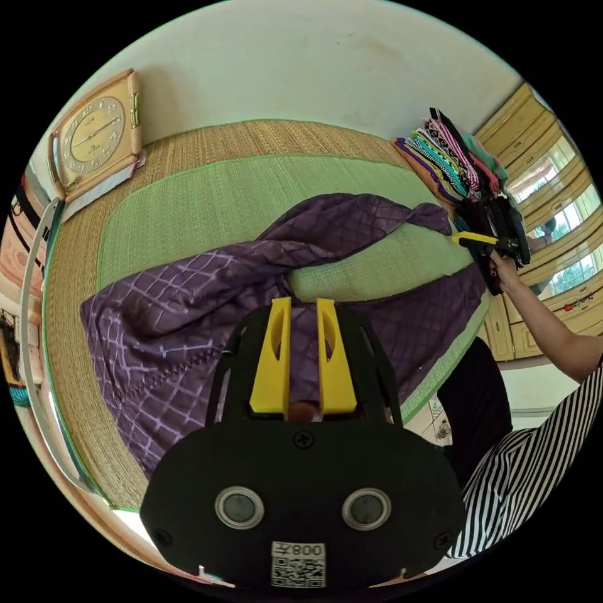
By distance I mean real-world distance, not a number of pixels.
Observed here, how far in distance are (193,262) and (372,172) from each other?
62.7 centimetres

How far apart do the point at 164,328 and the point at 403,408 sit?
1.466ft

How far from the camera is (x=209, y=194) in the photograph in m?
0.310

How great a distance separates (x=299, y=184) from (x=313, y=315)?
1.097ft

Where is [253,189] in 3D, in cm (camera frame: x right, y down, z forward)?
(-11.9, -26.6, 34.0)

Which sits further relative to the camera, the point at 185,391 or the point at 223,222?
the point at 223,222

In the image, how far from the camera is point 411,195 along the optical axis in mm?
527

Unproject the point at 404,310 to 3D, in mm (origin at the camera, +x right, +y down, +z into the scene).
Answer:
(211, 8, 341)

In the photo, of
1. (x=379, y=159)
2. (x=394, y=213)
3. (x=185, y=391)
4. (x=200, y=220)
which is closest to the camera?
(x=185, y=391)

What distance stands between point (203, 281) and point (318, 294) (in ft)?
0.625

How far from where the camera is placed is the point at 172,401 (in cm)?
19.5

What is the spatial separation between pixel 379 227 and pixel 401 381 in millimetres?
358

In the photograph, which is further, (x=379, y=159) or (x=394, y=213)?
(x=379, y=159)

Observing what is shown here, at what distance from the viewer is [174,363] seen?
0.211 meters

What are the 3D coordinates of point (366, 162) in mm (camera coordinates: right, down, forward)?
(227, -538, 505)

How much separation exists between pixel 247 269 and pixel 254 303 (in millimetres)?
56

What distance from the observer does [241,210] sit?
318 mm

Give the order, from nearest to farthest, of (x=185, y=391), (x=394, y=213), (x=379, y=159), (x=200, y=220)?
(x=185, y=391)
(x=200, y=220)
(x=394, y=213)
(x=379, y=159)

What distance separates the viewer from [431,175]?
56.6cm

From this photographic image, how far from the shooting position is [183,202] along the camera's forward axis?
290 millimetres

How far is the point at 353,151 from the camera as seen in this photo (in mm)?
508

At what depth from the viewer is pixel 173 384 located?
8.00 inches
